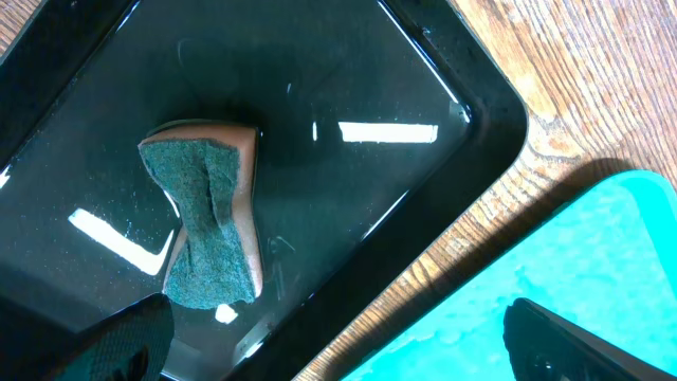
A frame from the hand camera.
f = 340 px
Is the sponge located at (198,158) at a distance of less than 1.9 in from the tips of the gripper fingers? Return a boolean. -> false
